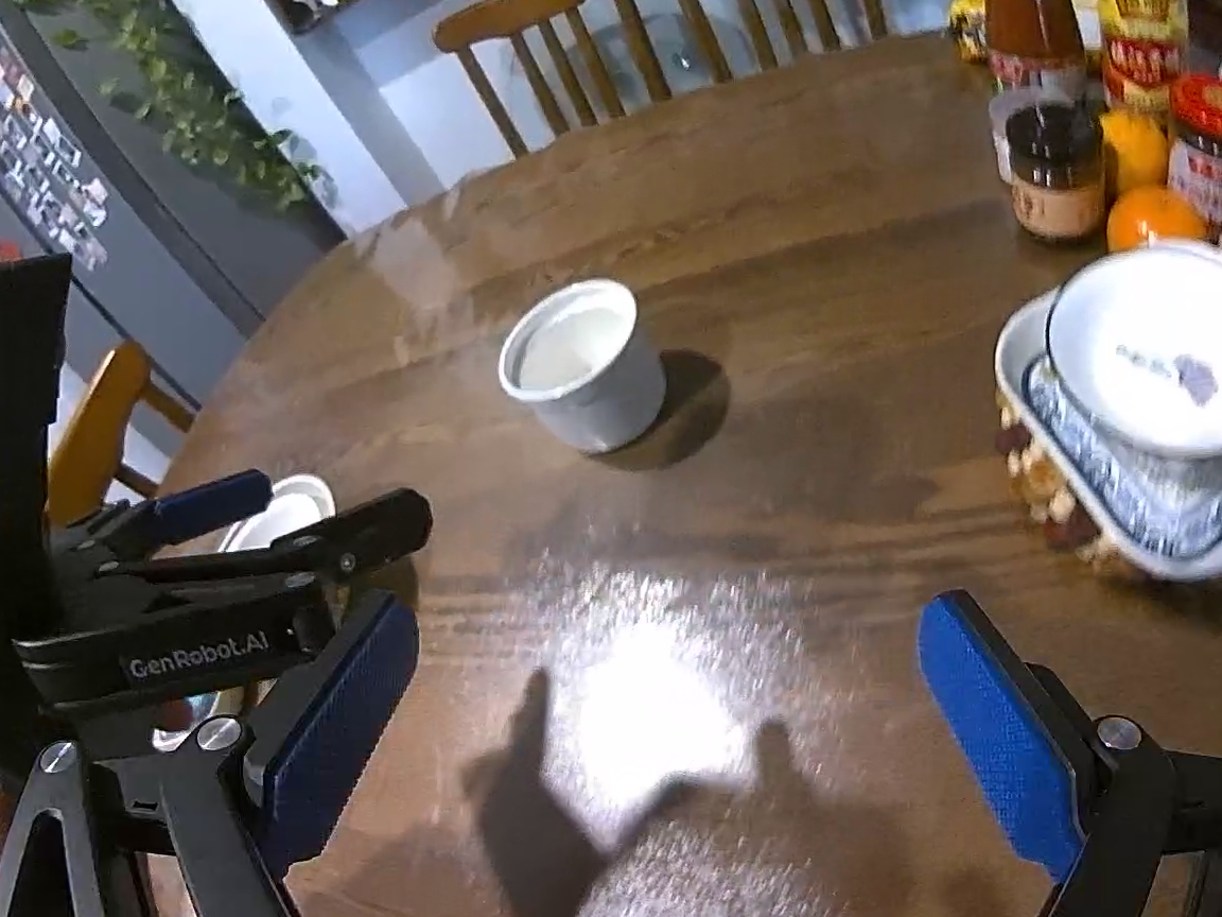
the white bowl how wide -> 7.2 cm
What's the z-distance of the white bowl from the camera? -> 31.7 cm
